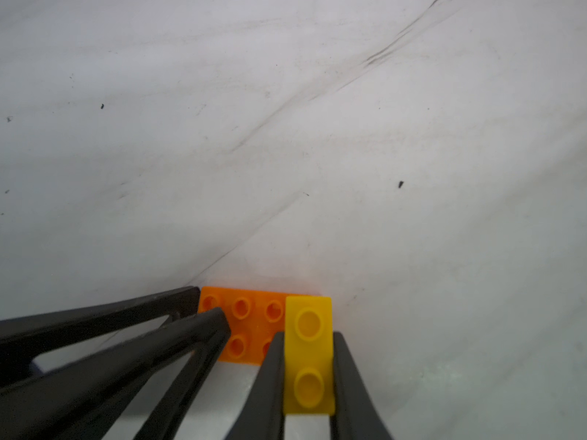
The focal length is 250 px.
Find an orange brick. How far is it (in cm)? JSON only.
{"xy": [255, 309], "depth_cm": 11.5}
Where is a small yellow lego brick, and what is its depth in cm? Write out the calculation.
Position in the image: (309, 393)
Edges: (284, 354), (333, 355)
Size in the image = √((333 - 284)² + (355 - 354)²) = 49 px
Actual size ≈ 1.6 cm
Depth = focal length · actual size / size in the image = 250 · 1.6 / 49 = 8.2 cm
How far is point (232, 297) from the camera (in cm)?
11.9
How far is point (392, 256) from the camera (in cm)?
13.5
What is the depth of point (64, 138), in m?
0.17
